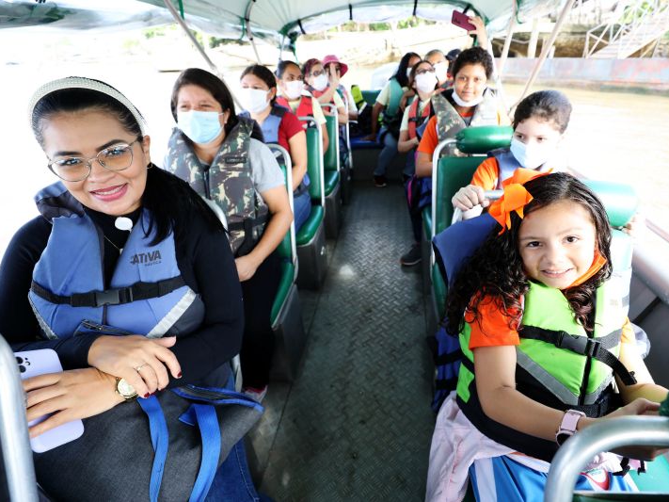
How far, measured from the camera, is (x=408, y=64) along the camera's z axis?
206 inches

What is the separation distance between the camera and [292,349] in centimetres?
216

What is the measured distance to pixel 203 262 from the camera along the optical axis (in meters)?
1.21

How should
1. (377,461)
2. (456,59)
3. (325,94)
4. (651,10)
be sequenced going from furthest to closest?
(651,10) > (325,94) > (456,59) > (377,461)

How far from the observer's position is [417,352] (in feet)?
7.79

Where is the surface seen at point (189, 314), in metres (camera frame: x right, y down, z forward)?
(-0.44, 0.19, 1.20)

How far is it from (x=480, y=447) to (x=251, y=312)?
1.16 metres

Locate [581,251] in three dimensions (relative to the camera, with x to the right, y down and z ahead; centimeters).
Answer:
(68, 0, 106)

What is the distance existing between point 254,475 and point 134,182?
120 cm

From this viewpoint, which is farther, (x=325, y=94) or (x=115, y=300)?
(x=325, y=94)

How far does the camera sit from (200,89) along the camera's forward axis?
71.7 inches

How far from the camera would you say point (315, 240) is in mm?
2876

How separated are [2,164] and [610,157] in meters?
9.53

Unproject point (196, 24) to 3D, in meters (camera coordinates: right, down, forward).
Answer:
(-1.04, -1.72, 2.97)

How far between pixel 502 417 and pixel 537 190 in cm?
64

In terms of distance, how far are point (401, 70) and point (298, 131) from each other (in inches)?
122

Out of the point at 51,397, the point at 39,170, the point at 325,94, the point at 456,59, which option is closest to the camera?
the point at 51,397

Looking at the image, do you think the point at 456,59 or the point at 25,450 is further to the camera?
the point at 456,59

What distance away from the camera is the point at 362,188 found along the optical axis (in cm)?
528

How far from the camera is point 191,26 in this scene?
2.97 meters

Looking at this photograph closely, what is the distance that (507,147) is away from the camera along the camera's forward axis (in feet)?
6.61

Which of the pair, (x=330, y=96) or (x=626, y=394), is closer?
(x=626, y=394)

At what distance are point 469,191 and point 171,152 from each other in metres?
1.45
